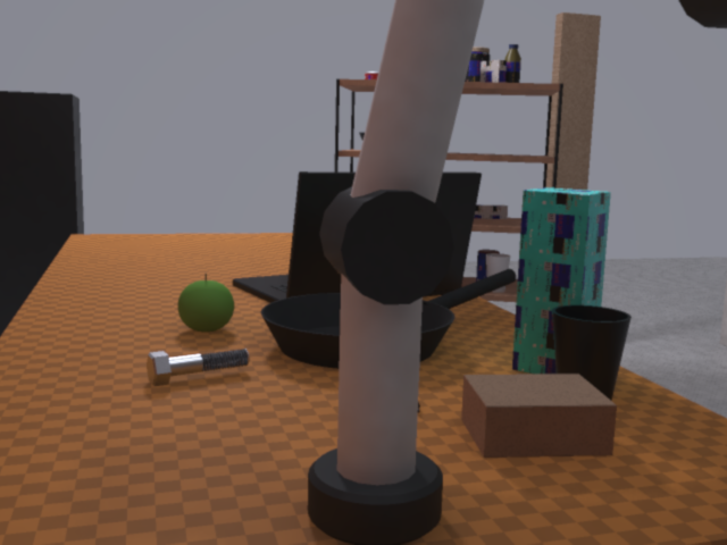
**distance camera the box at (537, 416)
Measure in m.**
0.628

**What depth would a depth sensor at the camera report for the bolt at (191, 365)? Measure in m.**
0.805

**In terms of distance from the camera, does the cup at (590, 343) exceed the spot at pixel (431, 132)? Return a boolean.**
true

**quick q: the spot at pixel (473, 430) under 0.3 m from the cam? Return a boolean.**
false

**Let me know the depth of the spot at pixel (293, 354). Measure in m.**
0.889

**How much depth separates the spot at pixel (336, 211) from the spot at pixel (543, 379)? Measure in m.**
0.202

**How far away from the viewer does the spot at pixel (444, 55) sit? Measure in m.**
0.458

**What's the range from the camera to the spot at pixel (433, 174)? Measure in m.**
0.475

